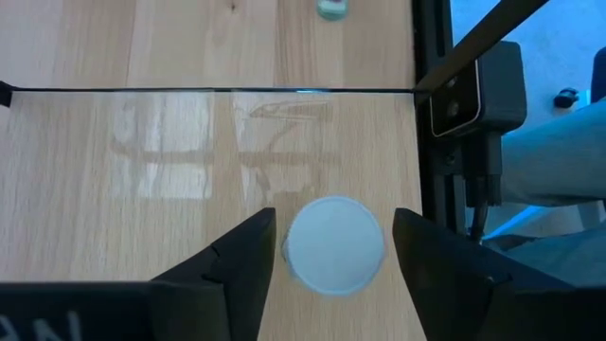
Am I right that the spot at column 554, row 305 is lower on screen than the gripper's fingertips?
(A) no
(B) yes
B
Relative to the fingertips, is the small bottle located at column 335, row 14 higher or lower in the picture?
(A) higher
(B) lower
A
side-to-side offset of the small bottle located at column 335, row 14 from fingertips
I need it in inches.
0.4 in right
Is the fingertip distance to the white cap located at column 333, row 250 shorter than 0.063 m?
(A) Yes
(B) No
A
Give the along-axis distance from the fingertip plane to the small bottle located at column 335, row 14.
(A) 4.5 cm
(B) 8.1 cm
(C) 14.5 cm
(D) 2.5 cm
C
